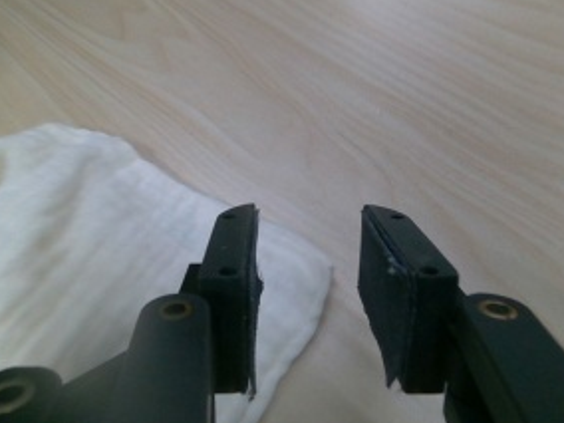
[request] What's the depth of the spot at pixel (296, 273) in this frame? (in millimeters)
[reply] 148 millimeters
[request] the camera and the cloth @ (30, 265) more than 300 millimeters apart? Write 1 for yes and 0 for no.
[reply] 0
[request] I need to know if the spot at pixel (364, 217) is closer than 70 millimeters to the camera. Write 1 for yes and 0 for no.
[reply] 0
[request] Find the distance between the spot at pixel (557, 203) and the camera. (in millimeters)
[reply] 150 millimeters
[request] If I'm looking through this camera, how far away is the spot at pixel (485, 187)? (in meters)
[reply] 0.156 meters
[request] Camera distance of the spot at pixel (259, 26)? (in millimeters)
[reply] 213 millimeters
